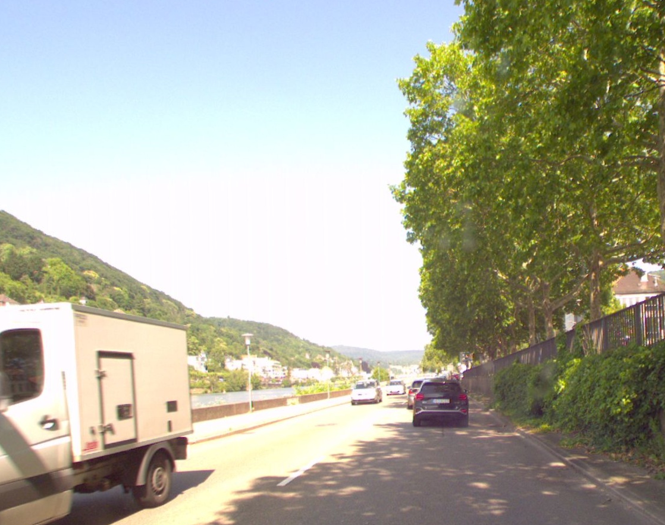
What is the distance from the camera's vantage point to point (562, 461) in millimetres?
9245

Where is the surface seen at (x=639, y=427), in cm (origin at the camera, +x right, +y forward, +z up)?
(492, 833, -254)

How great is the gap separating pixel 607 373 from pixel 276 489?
5626 mm

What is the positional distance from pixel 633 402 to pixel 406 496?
4045 mm

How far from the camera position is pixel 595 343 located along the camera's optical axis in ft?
40.3

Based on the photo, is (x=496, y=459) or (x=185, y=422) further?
(x=496, y=459)

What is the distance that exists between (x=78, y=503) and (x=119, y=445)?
0.91 meters

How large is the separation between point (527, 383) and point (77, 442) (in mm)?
13003

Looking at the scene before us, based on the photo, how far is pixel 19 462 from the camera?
17.3ft

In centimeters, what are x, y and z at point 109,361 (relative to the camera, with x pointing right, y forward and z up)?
(-248, 698, -115)

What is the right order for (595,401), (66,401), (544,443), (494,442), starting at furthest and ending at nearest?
(494,442) > (544,443) > (595,401) > (66,401)

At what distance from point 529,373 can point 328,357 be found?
33233 millimetres

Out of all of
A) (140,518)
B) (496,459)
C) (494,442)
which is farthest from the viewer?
(494,442)

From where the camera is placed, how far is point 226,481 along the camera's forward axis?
9186 mm

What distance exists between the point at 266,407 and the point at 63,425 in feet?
90.8

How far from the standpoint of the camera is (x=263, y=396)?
1424 inches

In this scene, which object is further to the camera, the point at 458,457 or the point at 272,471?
the point at 458,457

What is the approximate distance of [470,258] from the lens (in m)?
25.8

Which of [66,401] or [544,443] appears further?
[544,443]

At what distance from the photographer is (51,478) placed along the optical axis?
565 cm

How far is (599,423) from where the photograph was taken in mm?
9158

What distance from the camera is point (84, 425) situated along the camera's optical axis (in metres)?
6.18

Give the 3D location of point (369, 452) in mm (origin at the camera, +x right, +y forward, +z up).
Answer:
(789, 11697, -3907)
